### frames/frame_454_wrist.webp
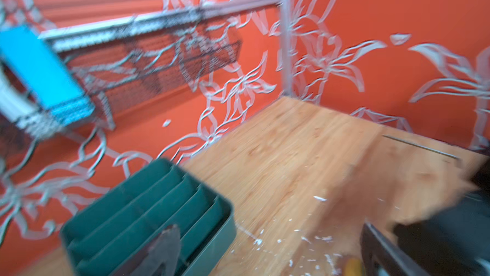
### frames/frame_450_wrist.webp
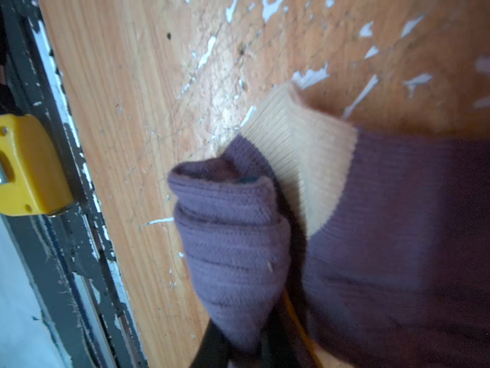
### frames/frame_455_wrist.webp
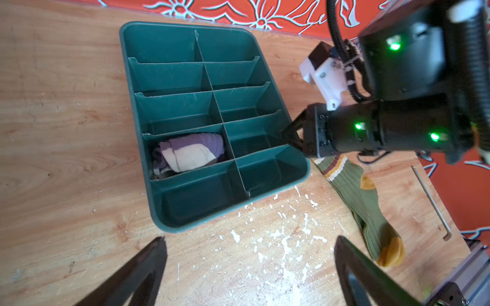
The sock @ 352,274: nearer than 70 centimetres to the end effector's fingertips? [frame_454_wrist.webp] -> yes
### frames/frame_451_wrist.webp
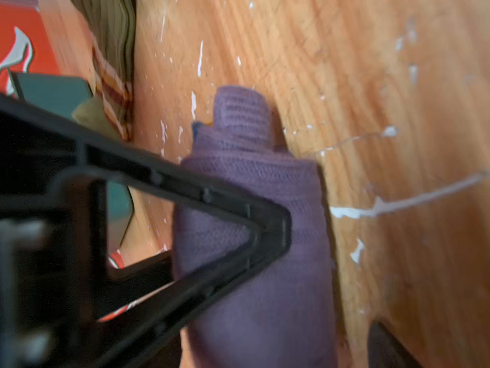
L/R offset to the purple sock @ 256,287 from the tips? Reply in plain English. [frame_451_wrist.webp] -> Roughly 0.4 centimetres to the left for the purple sock @ 256,287.
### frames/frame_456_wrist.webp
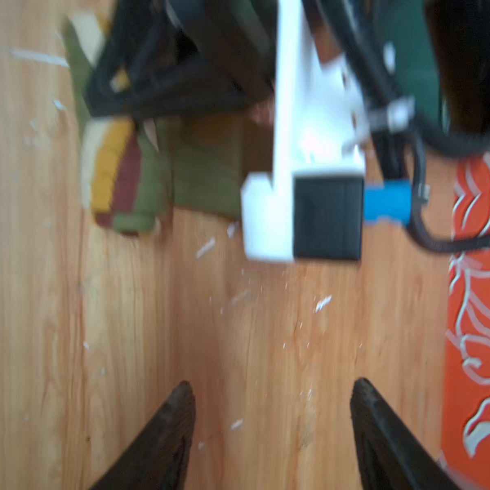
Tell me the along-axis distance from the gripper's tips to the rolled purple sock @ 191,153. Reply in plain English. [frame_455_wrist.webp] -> 15.6 centimetres forward.
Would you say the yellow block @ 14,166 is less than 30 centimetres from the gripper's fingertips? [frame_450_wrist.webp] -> yes
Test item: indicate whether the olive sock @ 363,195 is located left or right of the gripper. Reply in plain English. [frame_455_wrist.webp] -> My answer: right.
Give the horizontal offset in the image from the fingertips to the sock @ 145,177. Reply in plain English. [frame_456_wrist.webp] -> For the sock @ 145,177: 6.5 centimetres to the left.
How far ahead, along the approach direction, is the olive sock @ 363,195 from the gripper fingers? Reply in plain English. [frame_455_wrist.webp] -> Estimated 24.2 centimetres.
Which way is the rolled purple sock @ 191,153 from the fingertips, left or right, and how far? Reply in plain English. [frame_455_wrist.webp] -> For the rolled purple sock @ 191,153: 8.0 centimetres to the left.
